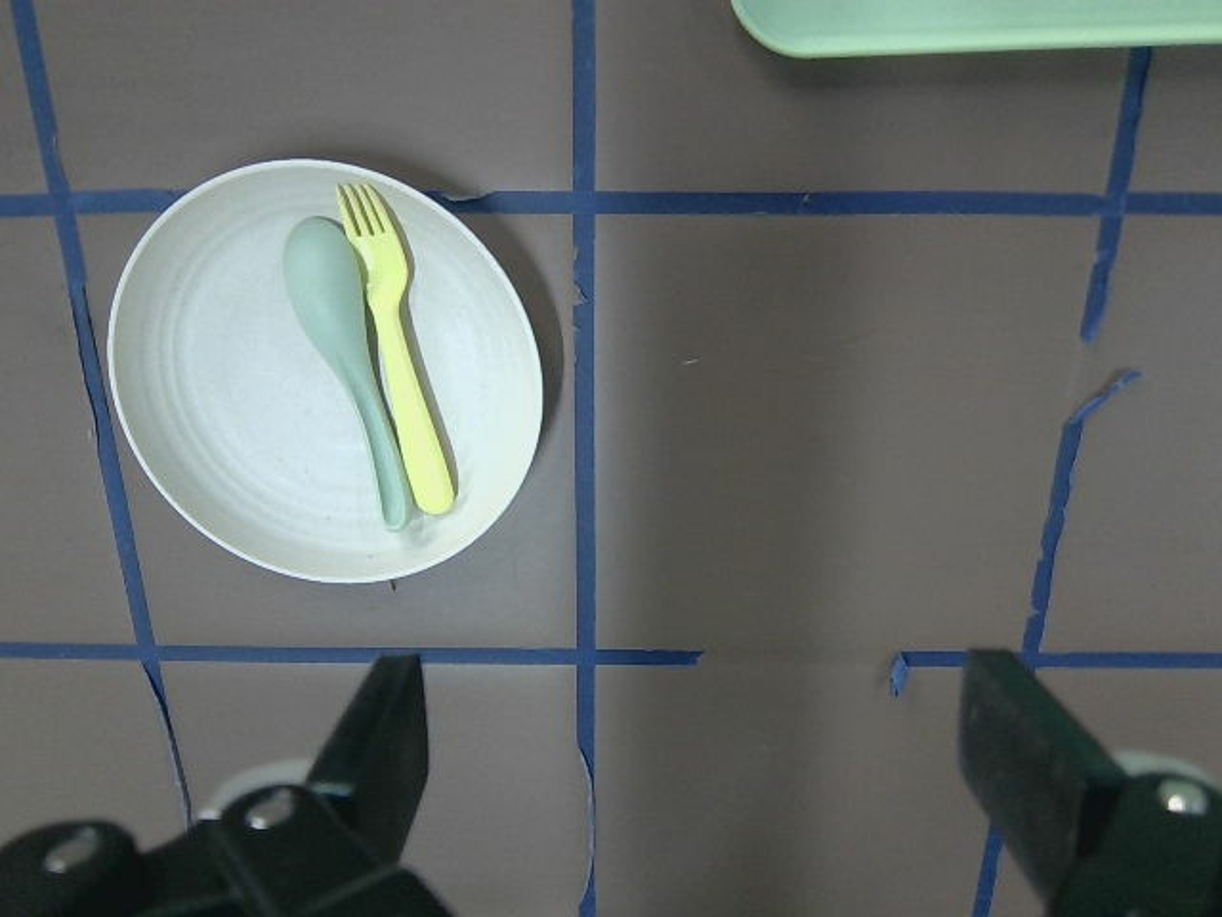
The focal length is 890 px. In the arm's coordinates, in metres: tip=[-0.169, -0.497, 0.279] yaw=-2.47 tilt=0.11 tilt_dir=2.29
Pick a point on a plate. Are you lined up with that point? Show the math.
Plate: pixel (218, 404)
Where the gripper would land: (659, 349)
Offset right in the picture ≈ -0.215 m
Offset up in the picture ≈ -0.020 m
Picture right, in the arm's axes = (cos(yaw), sin(yaw)) = (cos(-2.47), sin(-2.47)) = (-0.783, -0.622)
Picture up, in the arm's axes = (-sin(yaw), cos(yaw)) = (0.622, -0.783)
Move = offset right × picture right + offset up × picture up = -0.215 × (-0.783, -0.622) + (-0.020) × (0.622, -0.783) = (0.156, 0.149) m
New position = tip + move = (-0.169, -0.497) + (0.156, 0.149) = (-0.013, -0.348) m
Length of the move = √(0.156² + 0.149²) = 0.216 m
Lined up (within 0.02 m)? 0.216 ≥ 0.02, so no
